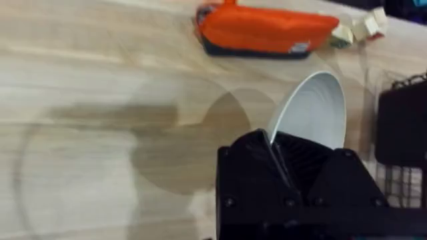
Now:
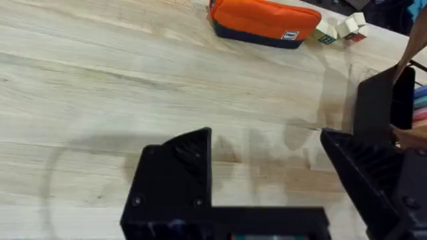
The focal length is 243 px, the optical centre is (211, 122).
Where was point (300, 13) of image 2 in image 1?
[314, 21]
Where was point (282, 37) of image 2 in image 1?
[290, 50]
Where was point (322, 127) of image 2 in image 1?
hidden
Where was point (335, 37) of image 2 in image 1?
[351, 40]
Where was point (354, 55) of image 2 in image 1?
[370, 57]
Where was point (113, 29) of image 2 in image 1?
[67, 64]
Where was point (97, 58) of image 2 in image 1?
[50, 107]
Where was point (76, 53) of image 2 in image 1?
[19, 105]
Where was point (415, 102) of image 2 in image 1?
out of view
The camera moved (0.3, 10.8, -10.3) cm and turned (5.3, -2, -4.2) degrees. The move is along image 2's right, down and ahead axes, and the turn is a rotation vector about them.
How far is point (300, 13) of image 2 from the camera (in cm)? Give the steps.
Match in image 1: (314, 21)
Lens distortion: small
Without the rotation = (314, 21) rotated by (-5.3, 2, 4.2) degrees = (327, 53)
Shift in y = 53 - 13 = 40 px
Pixels from centre = 53 - 122 = -69 px
Depth = (focal length · move down - pixels from centre · move ahead) / shift = (243 · 10.8 - (-69) · (-10.3)) / 40 = (2624.4 - 710.7) / 40 = 1913.7 / 40 = 47.8 cm
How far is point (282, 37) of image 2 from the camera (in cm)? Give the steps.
Match in image 1: (290, 50)
Lens distortion: small
Without the rotation = (290, 50) rotated by (-5.3, 2, 4.2) degrees = (302, 79)
Shift in y = 79 - 37 = 42 px
Pixels from centre = 79 - 122 = -43 px
Depth = (focal length · move down - pixels from centre · move ahead) / shift = (243 · 10.8 - (-43) · (-10.3)) / 42 = (2624.4 - 442.9) / 42 = 2181.5 / 42 = 51.9 cm
